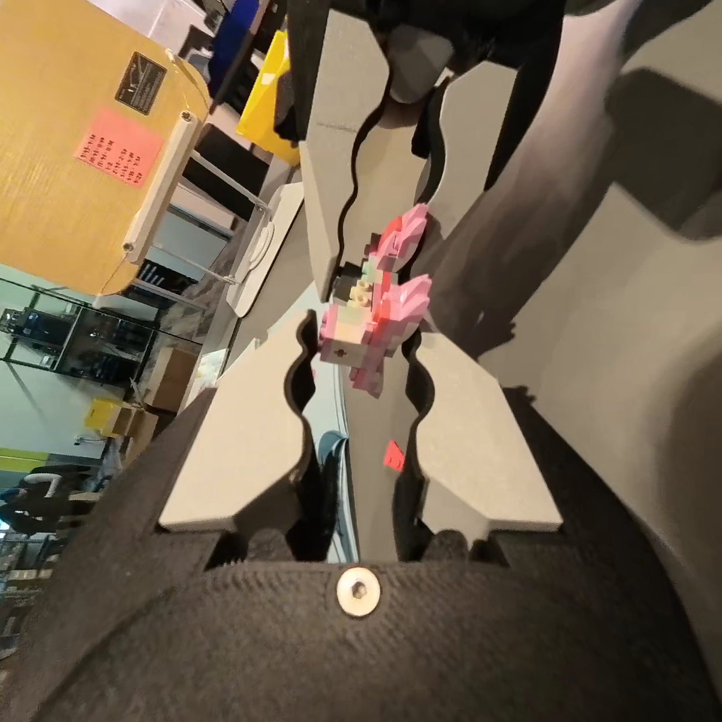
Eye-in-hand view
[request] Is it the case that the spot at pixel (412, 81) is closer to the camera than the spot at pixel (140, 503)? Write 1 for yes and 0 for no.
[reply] 0
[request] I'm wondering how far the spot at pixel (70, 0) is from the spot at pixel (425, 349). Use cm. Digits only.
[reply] 66.0
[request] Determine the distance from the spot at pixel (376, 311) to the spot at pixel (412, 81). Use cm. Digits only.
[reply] 10.6
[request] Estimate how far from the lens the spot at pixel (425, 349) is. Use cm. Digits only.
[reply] 10.9
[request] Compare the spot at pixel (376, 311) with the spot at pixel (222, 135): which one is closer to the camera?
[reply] spot at pixel (376, 311)
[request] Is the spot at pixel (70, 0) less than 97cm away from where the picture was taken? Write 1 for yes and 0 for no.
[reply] 1
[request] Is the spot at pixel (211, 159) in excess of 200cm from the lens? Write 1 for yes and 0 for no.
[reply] 1
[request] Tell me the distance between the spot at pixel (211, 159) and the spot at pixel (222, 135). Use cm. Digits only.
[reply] 23.0
